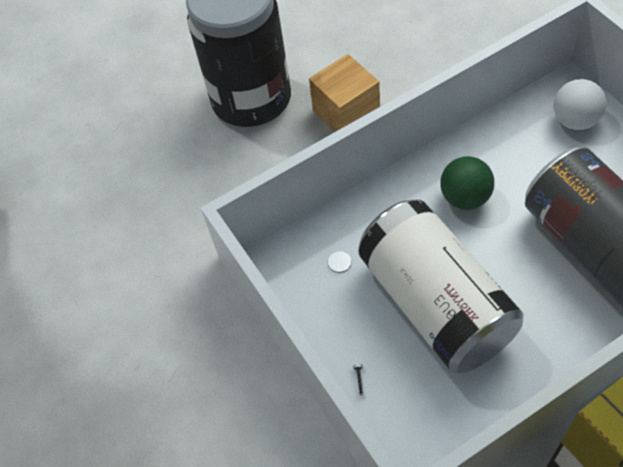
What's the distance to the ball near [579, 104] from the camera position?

674 mm

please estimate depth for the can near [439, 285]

568 mm

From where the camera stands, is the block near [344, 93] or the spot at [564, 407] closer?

the spot at [564, 407]

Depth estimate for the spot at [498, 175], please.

689 mm

